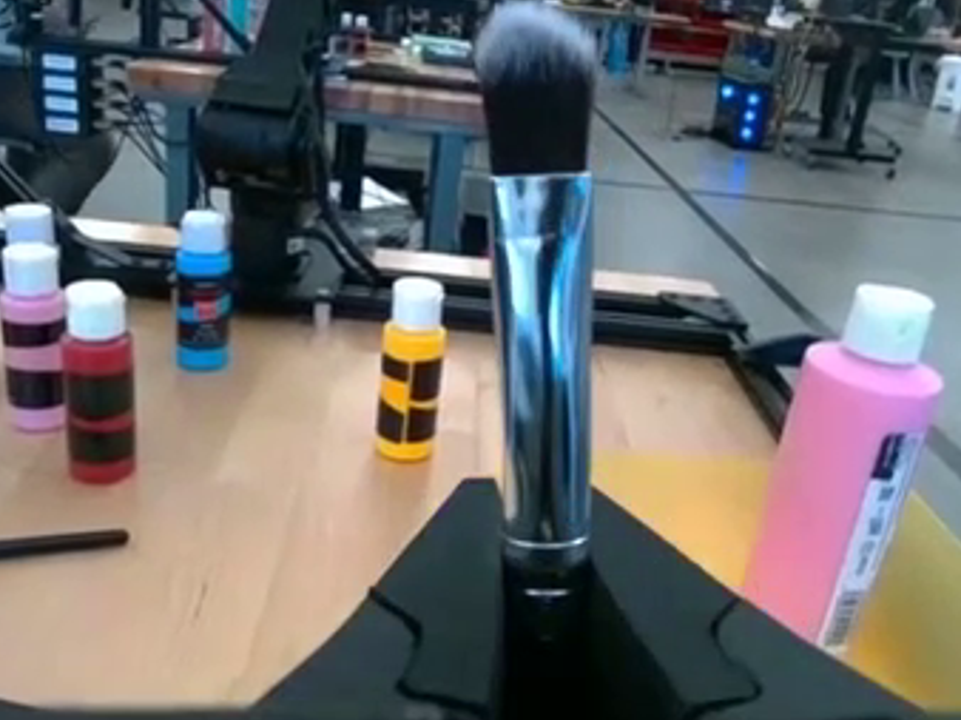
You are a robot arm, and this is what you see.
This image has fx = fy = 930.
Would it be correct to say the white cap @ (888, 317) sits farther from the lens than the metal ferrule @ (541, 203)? yes
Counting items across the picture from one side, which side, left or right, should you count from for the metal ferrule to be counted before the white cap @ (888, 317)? left
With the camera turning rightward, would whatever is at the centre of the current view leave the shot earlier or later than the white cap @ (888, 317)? earlier
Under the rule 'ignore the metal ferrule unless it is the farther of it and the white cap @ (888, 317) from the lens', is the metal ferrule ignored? yes
